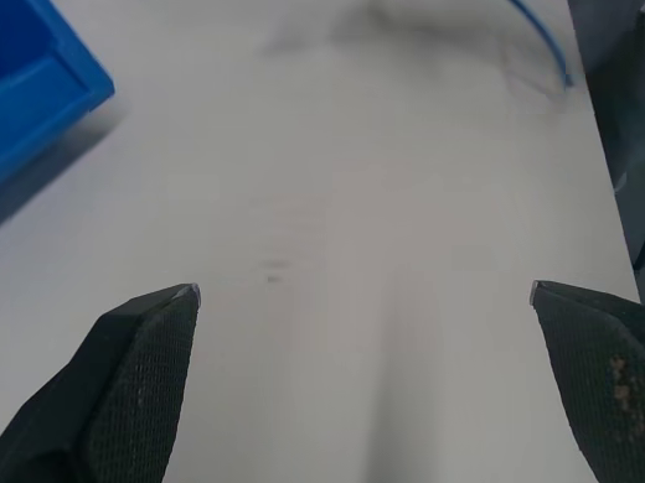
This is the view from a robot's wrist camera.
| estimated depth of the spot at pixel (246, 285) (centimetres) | 19.1 |
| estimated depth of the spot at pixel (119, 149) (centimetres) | 23.7 |
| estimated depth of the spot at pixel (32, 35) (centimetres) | 20.9 |
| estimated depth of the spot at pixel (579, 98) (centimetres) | 35.3 |
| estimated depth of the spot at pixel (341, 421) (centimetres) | 15.9 |
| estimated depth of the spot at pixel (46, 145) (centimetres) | 19.6 |
